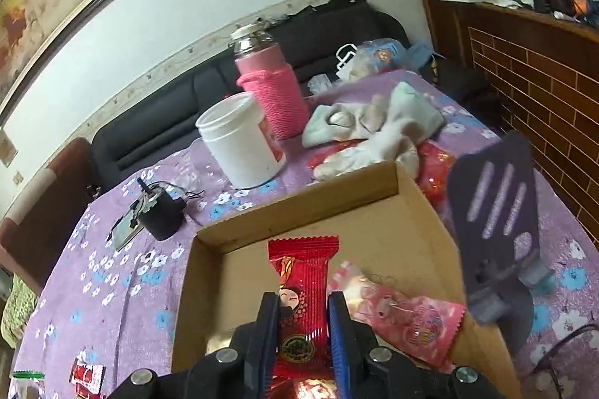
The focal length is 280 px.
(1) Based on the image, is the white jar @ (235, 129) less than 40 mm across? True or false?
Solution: false
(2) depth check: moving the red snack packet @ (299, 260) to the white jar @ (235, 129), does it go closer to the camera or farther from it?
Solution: farther
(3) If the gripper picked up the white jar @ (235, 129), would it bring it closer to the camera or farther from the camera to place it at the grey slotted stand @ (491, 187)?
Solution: closer
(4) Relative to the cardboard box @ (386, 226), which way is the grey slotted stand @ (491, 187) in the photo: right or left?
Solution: right
